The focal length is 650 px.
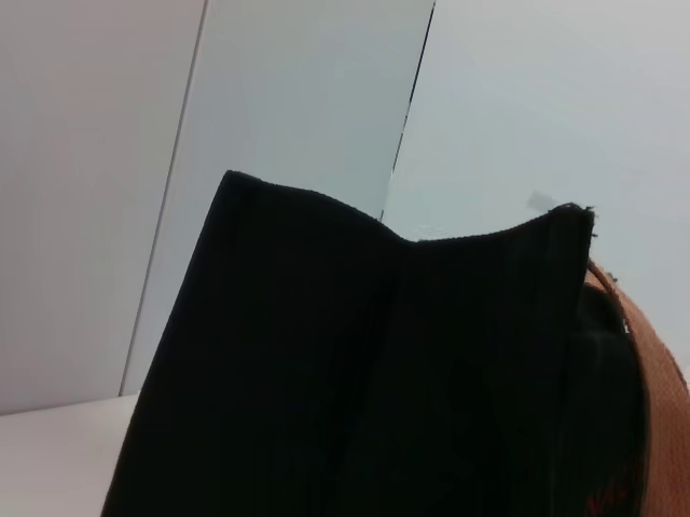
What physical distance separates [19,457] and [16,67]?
24.3 cm

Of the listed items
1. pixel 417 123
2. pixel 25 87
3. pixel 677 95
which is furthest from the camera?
pixel 417 123

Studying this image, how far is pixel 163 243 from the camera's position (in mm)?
547

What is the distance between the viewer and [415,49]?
86.6 cm

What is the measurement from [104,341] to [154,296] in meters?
0.06

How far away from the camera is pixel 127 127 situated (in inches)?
19.09

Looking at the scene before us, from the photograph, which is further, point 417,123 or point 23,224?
point 417,123

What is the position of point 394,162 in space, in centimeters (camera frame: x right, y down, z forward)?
(7.6, -13.4, 88.4)

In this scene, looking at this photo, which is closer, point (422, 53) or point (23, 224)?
point (23, 224)

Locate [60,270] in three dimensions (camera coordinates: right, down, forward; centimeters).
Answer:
(-19.7, 0.7, 47.0)

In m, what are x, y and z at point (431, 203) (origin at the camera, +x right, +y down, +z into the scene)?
(0.124, -0.077, 0.864)

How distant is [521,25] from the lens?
0.83 meters

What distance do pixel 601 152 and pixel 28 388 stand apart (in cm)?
66.1

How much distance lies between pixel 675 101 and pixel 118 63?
62.3 cm

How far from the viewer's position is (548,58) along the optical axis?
2.681 ft

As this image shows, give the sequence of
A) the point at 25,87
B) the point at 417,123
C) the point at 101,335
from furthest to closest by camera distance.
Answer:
the point at 417,123 → the point at 101,335 → the point at 25,87

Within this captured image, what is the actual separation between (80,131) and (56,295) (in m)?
0.12

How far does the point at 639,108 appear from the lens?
778 millimetres

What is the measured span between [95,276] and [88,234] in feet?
0.11

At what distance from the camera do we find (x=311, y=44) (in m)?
0.67

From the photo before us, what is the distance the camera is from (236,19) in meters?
0.56

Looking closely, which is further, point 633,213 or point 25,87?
point 633,213

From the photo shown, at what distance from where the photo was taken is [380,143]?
857 mm
